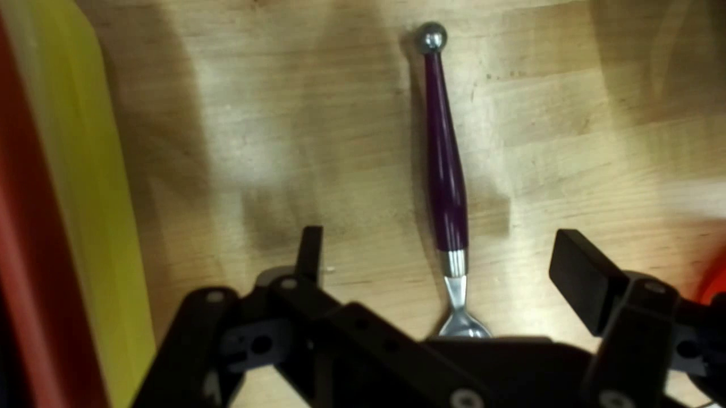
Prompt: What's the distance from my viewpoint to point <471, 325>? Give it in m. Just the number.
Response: 0.182

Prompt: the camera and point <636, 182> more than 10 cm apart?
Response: Yes

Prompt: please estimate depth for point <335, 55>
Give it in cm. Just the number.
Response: 15.2

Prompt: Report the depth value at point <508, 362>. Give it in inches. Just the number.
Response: 3.5

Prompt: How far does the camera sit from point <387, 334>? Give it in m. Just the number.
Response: 0.089

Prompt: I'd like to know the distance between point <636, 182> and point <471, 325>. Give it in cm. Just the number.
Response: 9.4

